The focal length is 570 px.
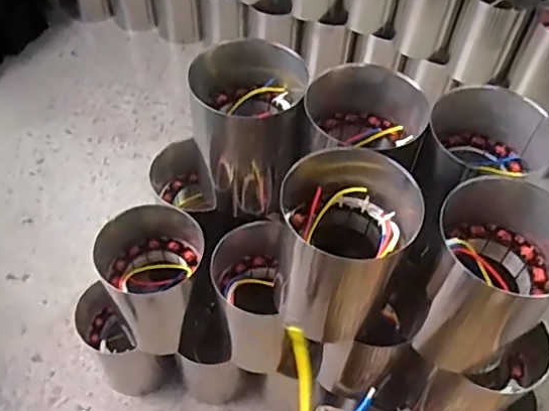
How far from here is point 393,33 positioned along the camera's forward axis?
45.36 inches

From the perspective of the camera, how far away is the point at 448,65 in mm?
1098

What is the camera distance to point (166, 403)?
842 mm

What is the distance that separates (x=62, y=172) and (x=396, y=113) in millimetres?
731

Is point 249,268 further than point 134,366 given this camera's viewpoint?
No

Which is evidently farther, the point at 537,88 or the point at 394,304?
the point at 537,88

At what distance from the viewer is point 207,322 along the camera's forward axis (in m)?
0.785

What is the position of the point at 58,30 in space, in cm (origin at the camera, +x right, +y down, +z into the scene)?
(-51.7, -41.7, 138.4)

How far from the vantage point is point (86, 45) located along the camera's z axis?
1.345 meters

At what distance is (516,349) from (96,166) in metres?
0.822

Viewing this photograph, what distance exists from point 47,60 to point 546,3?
1025 millimetres

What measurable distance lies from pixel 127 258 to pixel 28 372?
0.309 meters

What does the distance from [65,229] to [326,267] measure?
2.125 feet

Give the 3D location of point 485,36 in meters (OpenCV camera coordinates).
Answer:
(0.380, -0.303, 1.031)

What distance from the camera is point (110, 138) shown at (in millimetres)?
1166

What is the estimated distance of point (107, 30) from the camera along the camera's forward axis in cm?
137.4

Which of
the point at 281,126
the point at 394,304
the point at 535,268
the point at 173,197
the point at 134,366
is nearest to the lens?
the point at 535,268

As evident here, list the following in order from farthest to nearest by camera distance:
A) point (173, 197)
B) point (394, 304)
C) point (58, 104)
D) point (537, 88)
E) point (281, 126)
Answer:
point (58, 104) > point (537, 88) > point (173, 197) > point (394, 304) > point (281, 126)

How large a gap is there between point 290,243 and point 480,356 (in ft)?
0.753

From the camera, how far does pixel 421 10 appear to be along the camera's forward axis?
3.473ft

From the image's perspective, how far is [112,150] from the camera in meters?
1.147

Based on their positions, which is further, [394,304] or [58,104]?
[58,104]

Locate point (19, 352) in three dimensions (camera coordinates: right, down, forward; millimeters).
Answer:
(-392, 226, 869)
